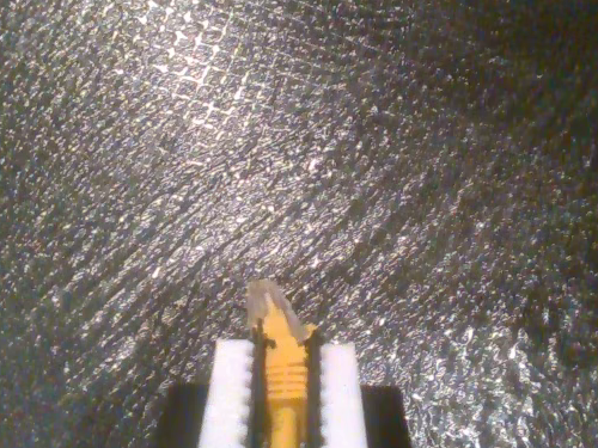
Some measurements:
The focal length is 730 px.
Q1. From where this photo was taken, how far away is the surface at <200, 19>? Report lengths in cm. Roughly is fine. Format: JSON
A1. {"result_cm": 34}

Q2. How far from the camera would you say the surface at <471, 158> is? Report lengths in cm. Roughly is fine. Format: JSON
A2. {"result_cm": 33}

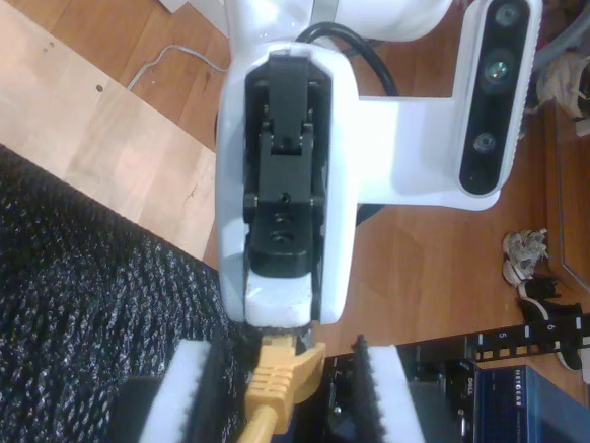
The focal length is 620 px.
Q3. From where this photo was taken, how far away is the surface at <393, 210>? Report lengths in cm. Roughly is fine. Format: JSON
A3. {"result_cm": 250}

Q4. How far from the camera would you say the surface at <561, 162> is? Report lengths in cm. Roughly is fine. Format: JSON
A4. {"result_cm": 355}

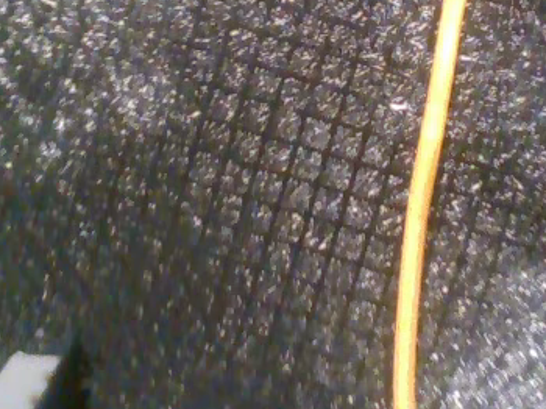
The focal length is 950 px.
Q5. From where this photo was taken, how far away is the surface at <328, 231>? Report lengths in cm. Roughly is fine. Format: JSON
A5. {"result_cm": 26}

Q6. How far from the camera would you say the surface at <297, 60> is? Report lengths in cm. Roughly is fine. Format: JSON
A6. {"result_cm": 26}

